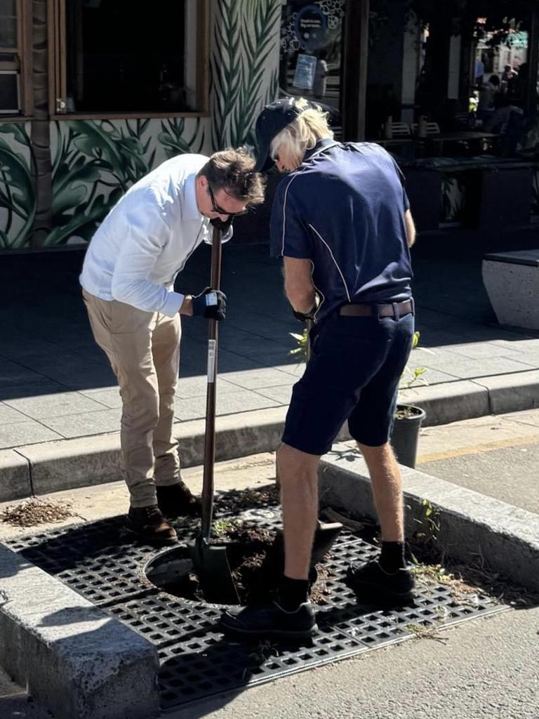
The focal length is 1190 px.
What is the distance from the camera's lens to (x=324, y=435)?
4184 mm

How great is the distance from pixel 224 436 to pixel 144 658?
2.62 meters

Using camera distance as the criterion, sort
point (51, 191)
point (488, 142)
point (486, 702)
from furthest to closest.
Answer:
point (488, 142) > point (51, 191) > point (486, 702)

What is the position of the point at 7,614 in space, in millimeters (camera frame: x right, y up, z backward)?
(-880, -854, -4004)

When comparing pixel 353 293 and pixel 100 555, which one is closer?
pixel 353 293

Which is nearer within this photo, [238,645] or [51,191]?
[238,645]

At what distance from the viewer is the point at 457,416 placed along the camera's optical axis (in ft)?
23.9

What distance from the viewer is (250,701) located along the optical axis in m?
3.80

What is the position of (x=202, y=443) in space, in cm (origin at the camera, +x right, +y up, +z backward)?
(-35, -44, -621)

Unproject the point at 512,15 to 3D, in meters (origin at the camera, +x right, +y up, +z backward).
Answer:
(3.01, 4.26, -14.76)

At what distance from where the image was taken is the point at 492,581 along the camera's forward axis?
4.75 metres

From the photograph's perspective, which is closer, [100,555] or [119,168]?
[100,555]

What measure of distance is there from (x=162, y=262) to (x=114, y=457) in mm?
1406

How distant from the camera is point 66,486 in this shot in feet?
19.1

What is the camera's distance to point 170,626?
4.30m

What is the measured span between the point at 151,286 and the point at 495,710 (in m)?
2.05

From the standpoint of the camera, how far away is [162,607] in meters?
4.46

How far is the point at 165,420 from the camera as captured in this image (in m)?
5.39

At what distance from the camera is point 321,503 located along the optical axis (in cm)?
556

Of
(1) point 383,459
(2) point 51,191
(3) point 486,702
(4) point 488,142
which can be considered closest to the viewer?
(3) point 486,702

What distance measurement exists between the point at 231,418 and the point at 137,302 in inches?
74.9

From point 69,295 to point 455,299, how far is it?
10.4 ft

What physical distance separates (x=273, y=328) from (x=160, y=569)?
3.94 meters
